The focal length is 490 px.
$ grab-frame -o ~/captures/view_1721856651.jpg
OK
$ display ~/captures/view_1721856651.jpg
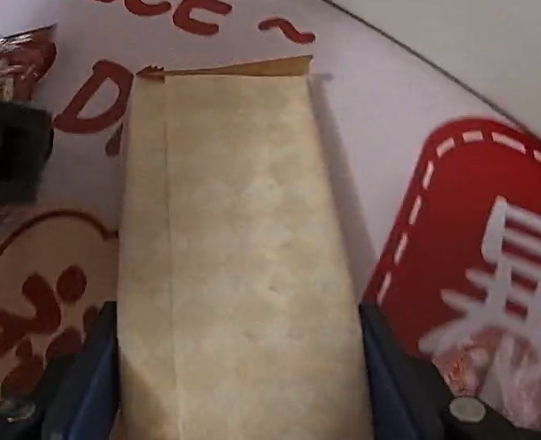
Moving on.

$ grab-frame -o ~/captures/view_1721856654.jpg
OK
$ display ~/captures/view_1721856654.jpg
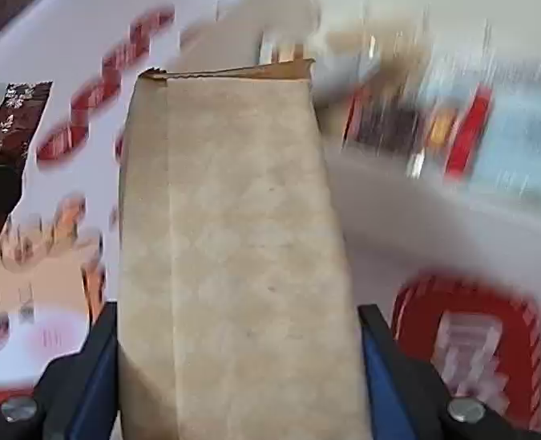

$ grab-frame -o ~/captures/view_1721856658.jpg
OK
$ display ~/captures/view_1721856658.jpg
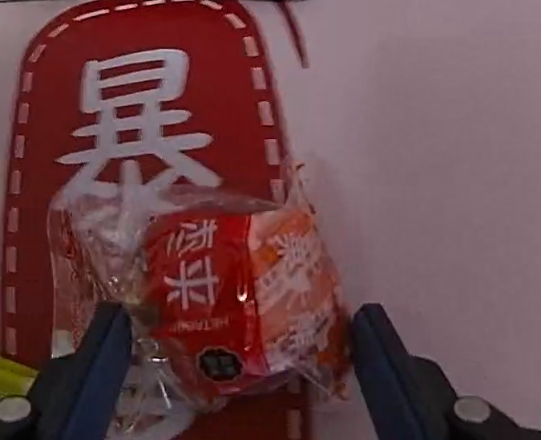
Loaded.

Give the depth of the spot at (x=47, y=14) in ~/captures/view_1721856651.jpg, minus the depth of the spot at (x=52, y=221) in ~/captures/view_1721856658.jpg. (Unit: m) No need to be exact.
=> 0.03 m.
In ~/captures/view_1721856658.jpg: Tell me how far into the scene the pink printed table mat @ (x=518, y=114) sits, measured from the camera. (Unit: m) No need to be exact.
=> About 0.14 m.
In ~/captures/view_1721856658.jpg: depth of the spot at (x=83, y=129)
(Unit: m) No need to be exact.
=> About 0.15 m.
